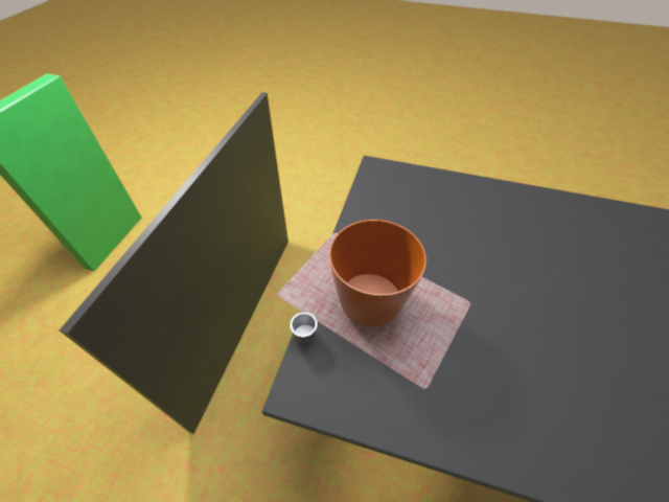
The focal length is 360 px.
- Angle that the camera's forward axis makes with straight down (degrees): 39
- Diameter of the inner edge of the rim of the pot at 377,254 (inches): 7.9
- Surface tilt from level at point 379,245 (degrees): 82
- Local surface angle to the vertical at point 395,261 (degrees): 9
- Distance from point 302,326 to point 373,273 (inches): 9.3
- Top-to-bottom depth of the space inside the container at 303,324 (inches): 2.0
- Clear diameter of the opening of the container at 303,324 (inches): 2.1
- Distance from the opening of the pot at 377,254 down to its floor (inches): 7.0
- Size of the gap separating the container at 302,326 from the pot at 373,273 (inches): 2.8
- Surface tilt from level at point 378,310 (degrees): 82
